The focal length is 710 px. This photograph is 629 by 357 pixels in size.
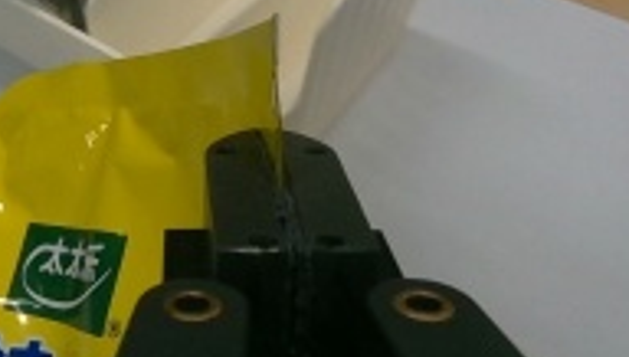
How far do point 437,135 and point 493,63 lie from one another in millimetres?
55

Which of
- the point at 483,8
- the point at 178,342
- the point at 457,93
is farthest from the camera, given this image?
the point at 483,8

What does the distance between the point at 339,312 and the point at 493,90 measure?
25.9 centimetres

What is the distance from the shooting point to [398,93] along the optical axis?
1.039 ft

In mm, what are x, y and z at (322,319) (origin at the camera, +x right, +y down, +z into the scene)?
(1, 16, 82)

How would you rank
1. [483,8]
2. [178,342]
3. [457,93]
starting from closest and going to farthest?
[178,342] → [457,93] → [483,8]

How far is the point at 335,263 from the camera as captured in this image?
8.1 centimetres

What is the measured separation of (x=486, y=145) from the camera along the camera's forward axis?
0.996 ft

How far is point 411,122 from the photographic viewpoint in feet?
1.007

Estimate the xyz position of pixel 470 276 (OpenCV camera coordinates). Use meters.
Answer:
(0.053, 0.034, 0.265)

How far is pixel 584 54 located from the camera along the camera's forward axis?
345 mm

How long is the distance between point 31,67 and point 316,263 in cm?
25.8

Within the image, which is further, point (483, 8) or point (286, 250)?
point (483, 8)

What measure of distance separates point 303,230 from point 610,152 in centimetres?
25.6

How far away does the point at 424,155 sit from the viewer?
297mm

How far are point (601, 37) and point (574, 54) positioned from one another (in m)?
0.020

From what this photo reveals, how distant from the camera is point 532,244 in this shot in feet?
0.910

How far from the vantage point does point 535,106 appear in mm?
321

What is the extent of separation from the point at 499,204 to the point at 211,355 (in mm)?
236

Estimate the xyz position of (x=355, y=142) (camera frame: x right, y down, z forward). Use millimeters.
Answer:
(16, -15, 297)

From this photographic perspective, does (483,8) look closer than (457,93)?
No

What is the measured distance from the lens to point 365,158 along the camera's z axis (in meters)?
0.292
